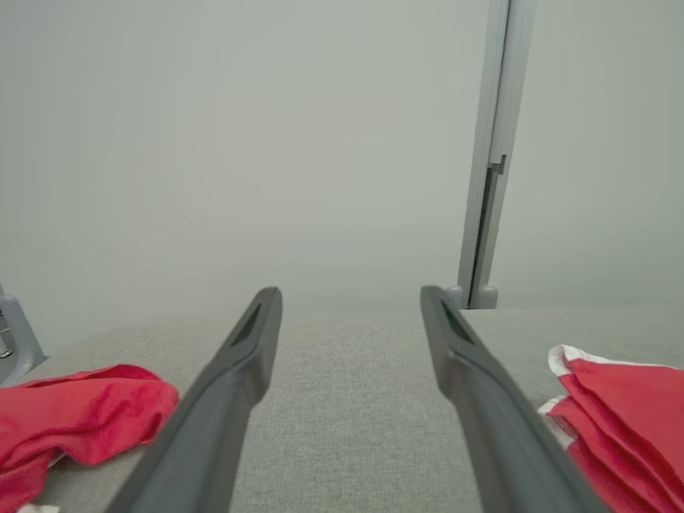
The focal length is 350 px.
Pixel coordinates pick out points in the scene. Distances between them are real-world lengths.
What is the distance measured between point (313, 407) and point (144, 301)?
0.635 metres

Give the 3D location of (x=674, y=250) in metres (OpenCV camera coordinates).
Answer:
(0.695, -0.014, 0.675)

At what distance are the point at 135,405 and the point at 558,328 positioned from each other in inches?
15.62

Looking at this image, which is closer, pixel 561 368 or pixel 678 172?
pixel 561 368

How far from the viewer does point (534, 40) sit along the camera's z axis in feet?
1.813

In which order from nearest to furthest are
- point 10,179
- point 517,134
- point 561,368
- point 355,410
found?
point 561,368 → point 355,410 → point 517,134 → point 10,179

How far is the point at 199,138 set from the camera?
631mm

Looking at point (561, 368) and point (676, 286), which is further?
point (676, 286)

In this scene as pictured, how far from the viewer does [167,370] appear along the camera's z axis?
326 millimetres

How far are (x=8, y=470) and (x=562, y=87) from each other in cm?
79.7

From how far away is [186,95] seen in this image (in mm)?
605

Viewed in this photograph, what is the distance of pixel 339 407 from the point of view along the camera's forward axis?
0.869 ft

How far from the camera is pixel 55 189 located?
669 mm

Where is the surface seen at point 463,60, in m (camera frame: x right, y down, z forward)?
(0.199, -0.321, 0.571)

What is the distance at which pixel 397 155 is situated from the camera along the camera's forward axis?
2.074 ft

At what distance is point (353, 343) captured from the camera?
350 millimetres

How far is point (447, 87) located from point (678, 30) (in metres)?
0.390

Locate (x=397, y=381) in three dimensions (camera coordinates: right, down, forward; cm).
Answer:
(4.7, 10.6, 29.0)

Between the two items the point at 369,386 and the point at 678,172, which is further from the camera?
the point at 678,172

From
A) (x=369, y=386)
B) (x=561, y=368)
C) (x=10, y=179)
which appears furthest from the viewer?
(x=10, y=179)

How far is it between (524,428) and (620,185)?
2.537 feet

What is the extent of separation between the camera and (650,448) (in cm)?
16.4

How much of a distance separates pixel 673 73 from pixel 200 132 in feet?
2.689
